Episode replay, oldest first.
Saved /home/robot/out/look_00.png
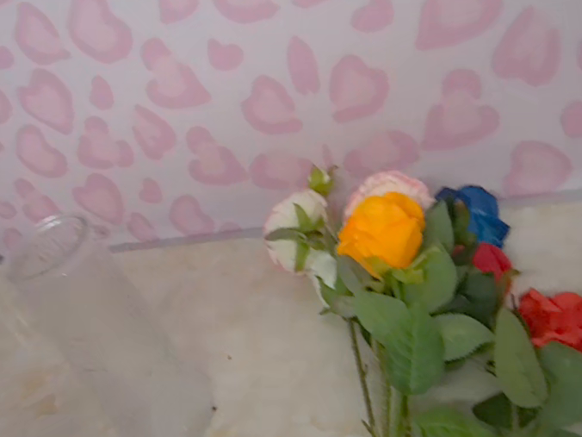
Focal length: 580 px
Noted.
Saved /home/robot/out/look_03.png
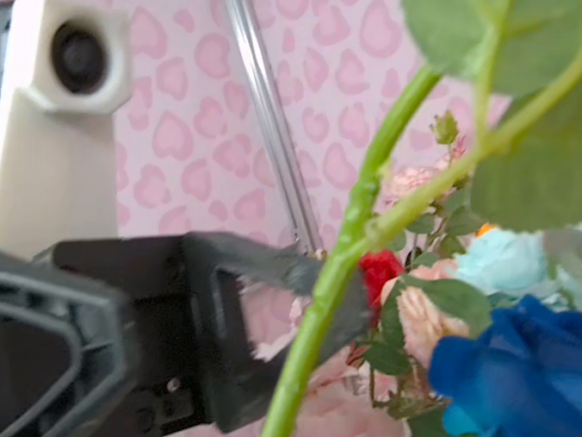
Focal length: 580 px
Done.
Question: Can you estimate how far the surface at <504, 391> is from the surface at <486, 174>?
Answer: Approximately 11.7 cm.

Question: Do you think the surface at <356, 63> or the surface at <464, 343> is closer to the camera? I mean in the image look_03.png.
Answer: The surface at <464, 343>.

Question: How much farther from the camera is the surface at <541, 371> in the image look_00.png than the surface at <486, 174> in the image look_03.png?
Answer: 27.5 cm.

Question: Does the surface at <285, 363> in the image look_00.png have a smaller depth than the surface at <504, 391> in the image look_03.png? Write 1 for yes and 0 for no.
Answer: 0

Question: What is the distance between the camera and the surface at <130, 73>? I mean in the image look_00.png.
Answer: Approximately 61.0 cm.

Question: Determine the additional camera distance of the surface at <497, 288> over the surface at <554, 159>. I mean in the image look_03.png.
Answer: Approximately 18.9 cm.

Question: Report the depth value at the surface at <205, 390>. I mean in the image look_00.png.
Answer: Approximately 48.5 cm.

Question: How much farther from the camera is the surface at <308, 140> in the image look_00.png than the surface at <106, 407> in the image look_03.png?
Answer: 50.9 cm.

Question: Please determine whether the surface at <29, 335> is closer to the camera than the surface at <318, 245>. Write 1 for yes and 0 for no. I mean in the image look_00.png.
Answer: 0

